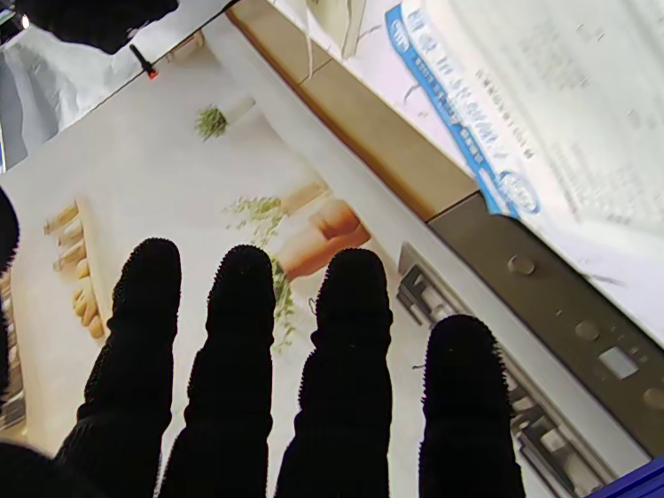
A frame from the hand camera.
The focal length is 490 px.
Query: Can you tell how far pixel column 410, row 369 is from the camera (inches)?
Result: approximately 23.3 inches
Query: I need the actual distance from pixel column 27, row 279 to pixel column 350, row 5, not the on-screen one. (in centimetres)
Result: approximately 83.0 centimetres
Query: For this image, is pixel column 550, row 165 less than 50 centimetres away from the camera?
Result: yep
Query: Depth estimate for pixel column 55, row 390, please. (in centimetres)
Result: approximately 73.7 centimetres
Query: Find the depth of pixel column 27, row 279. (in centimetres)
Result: approximately 89.7 centimetres
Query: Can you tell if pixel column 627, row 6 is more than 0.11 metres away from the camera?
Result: yep
